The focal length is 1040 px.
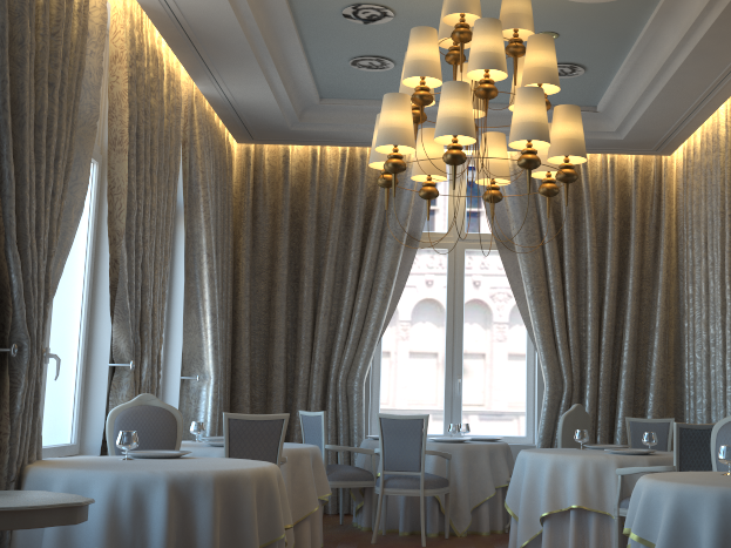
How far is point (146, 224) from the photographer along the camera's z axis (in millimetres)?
8248

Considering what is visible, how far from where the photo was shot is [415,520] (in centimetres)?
982

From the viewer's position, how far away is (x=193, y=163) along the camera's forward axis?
33.3 ft

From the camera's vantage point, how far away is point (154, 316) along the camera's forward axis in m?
8.43

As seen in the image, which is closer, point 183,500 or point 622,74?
point 183,500

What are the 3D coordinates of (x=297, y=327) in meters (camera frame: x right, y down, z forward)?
(-0.74, 0.59, 11.63)

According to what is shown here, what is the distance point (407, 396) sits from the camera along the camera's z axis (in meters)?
18.3

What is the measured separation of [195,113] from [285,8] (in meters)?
2.14

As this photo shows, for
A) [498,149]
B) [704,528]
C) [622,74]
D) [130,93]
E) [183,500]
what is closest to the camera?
[704,528]

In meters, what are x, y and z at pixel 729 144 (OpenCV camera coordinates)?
(3.49, -1.24, 9.71)

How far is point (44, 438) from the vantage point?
318 inches

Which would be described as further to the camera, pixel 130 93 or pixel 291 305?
pixel 291 305

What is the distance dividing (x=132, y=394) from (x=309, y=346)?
11.9 feet

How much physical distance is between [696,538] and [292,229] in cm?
751

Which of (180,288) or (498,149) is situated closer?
(498,149)

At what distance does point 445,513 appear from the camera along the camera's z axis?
9.45 m

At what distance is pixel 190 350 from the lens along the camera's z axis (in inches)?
412

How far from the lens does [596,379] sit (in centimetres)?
1129

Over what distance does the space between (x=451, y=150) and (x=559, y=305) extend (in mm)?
5590

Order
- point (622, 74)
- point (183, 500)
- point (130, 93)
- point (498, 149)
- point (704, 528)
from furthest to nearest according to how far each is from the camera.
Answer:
1. point (622, 74)
2. point (130, 93)
3. point (498, 149)
4. point (183, 500)
5. point (704, 528)

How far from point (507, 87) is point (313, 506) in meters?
4.51

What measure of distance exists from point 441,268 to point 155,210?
10563 millimetres

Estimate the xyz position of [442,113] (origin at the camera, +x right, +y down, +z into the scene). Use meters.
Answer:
(0.46, -0.96, 6.18)
